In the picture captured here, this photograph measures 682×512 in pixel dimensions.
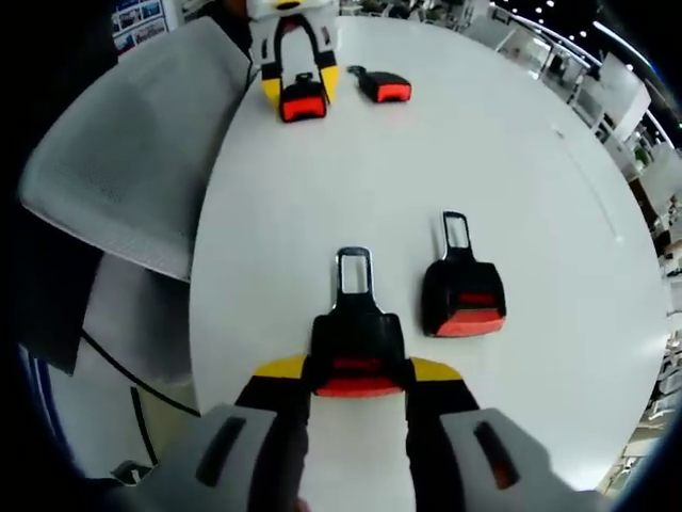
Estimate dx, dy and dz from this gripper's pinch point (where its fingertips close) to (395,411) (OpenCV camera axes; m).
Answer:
(0.025, 0.030, -0.011)

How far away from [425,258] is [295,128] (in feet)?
0.614

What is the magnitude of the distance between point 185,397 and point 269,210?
3.387 feet

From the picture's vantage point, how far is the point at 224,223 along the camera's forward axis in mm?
163

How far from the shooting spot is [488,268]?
0.121m

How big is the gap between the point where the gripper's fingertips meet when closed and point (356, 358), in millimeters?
19

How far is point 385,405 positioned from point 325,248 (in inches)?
4.38

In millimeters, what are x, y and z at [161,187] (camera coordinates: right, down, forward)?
(-173, -69, 146)

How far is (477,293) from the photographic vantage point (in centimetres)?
11.3

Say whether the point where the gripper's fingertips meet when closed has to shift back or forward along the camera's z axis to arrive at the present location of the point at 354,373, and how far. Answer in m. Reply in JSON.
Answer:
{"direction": "back", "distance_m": 0.020}

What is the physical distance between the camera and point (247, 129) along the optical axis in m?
0.211

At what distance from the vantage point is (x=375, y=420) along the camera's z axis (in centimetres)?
11.3

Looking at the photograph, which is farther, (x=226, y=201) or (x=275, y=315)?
(x=226, y=201)

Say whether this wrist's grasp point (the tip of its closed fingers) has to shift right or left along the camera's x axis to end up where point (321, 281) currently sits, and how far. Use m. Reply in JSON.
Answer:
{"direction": "left", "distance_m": 0.022}

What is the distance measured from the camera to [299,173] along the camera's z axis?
18.1 centimetres

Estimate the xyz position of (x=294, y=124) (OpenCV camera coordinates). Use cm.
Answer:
(-6.0, -15.1, 21.1)

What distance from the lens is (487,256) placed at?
15.3 cm

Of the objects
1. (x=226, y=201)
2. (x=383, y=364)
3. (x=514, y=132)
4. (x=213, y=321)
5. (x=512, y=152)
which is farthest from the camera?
(x=514, y=132)

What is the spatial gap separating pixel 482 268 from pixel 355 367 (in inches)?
3.70

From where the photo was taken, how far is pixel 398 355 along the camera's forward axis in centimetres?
11.3

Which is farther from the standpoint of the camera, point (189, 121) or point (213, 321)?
point (189, 121)

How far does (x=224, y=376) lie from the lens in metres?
0.120

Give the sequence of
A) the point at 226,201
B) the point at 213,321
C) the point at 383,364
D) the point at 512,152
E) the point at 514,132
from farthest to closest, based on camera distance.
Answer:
the point at 514,132, the point at 512,152, the point at 226,201, the point at 213,321, the point at 383,364

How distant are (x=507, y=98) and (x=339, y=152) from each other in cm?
43.0

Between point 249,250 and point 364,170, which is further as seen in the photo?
point 364,170

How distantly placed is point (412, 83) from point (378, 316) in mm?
349

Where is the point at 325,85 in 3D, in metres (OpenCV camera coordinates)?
(-0.027, -0.199, 0.199)
